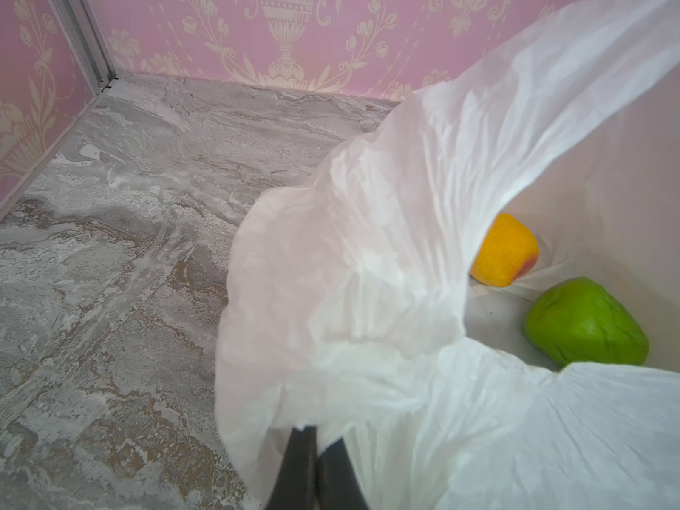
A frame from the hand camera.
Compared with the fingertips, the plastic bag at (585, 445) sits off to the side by 101 mm to the right.
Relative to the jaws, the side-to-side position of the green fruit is 163 mm to the right.
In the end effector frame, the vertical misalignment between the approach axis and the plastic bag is 21 mm down.
